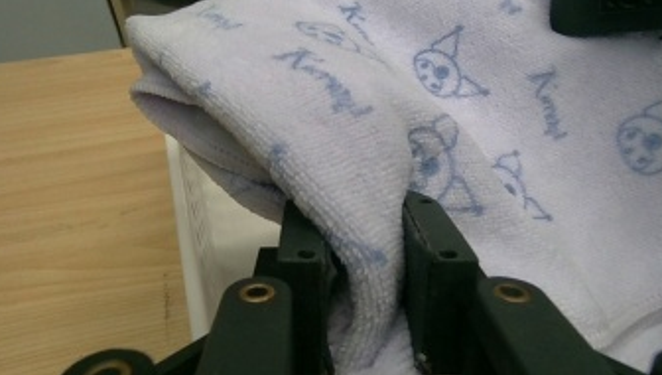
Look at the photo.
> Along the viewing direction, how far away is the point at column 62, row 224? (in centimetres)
26.1
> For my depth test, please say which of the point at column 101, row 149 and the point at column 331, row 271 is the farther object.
point at column 101, row 149
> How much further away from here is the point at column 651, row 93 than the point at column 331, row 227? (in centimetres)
6.7
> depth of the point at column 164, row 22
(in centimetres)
11.4
